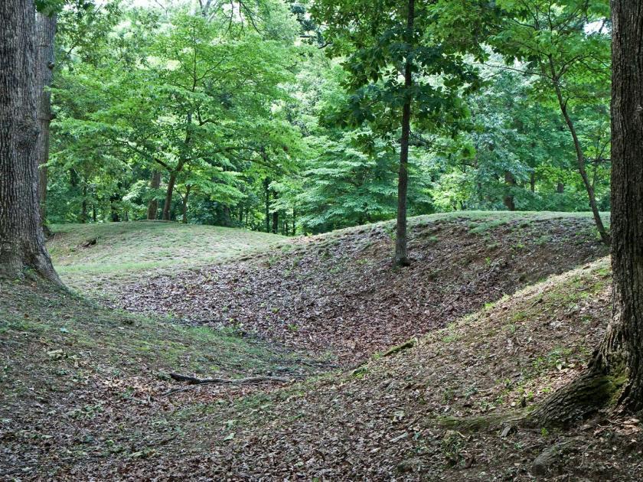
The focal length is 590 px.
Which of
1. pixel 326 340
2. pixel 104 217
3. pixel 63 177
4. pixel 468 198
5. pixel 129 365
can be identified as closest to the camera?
pixel 129 365

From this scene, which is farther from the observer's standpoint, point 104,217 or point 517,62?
point 104,217

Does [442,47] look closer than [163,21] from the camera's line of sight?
Yes

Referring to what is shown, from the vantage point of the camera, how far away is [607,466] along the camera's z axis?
10.4ft

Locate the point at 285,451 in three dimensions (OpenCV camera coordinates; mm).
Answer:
(-306, 1810, 5091)

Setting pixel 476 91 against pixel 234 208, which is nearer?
pixel 476 91

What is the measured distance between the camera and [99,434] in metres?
6.17

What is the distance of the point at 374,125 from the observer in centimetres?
1323

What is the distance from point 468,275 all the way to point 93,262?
1343cm

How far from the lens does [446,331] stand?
7601mm

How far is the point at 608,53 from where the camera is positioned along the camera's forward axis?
9.07 metres

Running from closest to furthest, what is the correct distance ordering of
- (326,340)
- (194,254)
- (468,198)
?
(326,340)
(194,254)
(468,198)

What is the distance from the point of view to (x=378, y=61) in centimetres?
1212

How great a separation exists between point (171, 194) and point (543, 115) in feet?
48.7

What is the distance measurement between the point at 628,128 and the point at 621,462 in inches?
76.5

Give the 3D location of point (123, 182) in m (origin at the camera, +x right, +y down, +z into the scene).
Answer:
(-10.81, -3.20, 32.46)

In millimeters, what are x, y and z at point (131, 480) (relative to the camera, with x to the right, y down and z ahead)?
(-1612, 2035, 5034)

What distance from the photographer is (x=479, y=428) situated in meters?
4.22

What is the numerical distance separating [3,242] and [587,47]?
1008cm

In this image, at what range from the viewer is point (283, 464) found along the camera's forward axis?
486 cm

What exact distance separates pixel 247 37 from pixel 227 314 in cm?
1117

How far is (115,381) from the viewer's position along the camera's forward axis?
7.56 m

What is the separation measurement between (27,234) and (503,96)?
651 inches
